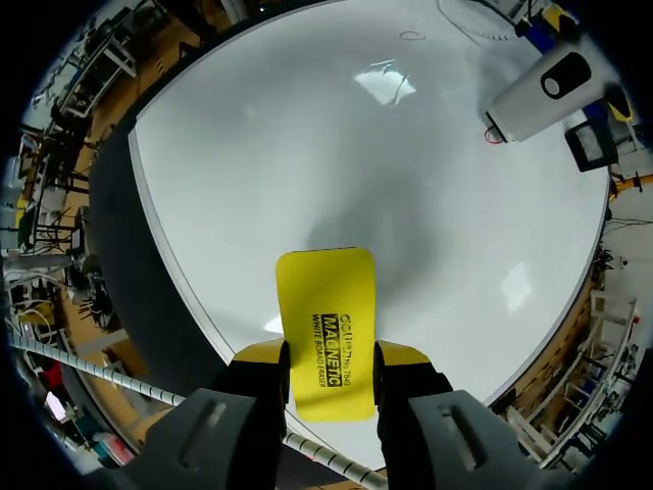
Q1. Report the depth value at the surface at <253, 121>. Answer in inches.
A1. Around 6in

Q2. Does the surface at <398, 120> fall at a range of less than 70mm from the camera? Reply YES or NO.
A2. NO

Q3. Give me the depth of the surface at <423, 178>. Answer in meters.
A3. Around 0.16m

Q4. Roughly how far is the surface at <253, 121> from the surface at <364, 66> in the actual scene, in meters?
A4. Around 0.13m

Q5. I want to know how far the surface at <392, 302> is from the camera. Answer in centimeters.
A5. Around 16cm

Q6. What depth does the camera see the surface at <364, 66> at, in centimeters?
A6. Around 16cm

